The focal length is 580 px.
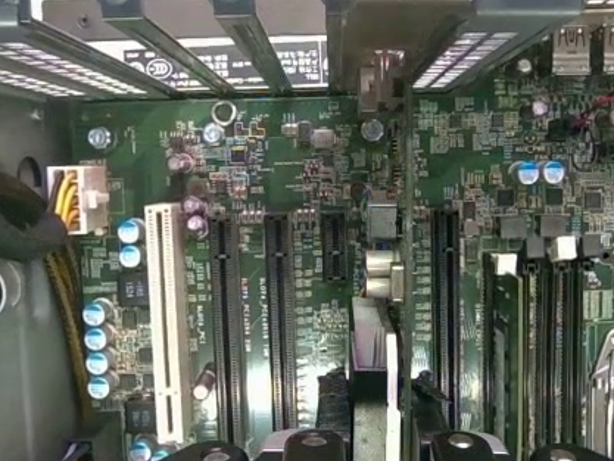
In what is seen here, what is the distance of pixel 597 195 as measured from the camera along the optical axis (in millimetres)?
210

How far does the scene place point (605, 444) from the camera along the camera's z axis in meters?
0.217

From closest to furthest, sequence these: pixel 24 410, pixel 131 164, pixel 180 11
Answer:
1. pixel 180 11
2. pixel 24 410
3. pixel 131 164

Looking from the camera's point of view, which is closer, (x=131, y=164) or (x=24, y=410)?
(x=24, y=410)

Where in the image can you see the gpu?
[379,445]

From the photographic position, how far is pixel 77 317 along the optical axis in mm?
221

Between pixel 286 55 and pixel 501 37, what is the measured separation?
0.054 m

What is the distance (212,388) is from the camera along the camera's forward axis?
0.222 m

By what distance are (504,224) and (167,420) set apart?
0.466 ft

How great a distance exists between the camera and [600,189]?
0.210m

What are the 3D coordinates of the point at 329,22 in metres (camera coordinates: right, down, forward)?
(0.005, -0.042, 0.116)

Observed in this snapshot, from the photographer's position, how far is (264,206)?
0.217 meters

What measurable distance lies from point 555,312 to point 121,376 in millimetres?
165

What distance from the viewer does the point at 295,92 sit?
209 mm

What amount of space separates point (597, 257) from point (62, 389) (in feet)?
0.650

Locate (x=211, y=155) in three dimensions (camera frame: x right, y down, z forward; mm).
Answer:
(-35, -28, 216)

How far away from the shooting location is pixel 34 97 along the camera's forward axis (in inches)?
7.80

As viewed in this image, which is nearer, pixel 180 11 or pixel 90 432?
pixel 180 11
